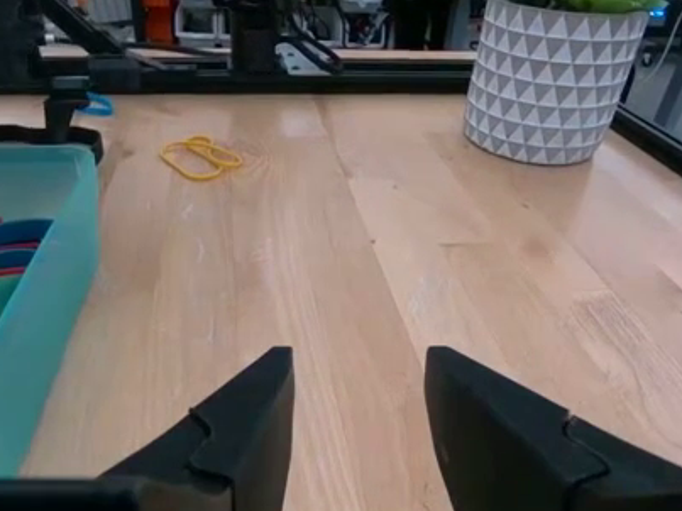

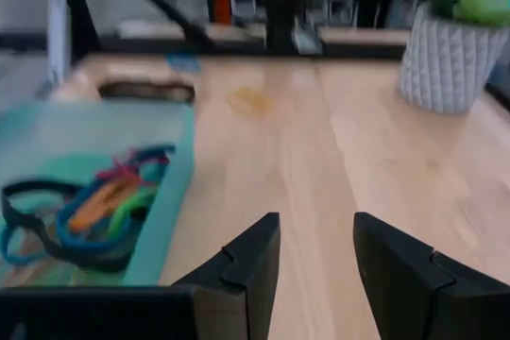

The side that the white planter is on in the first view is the right.
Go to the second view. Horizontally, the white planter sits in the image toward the right.
